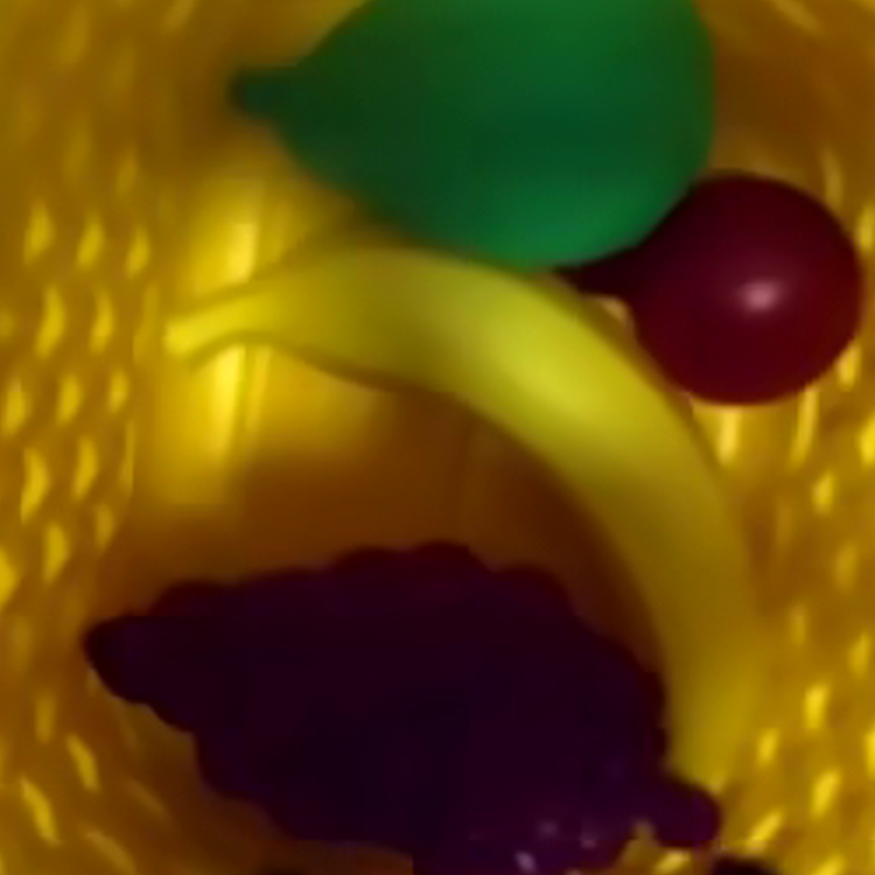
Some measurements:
From the camera's view, relative to the grapes seen at (397, 698), the banana seen at (540, 383) is on the right.
Relative to the grapes seen at (397, 698), the pear seen at (505, 89) is, in the camera's directions, 0.020 m right, 0.102 m up and 0.028 m back.
Sliding the grapes seen at (397, 698) over to the banana seen at (540, 383) would move it in the image in this vertical direction: up.
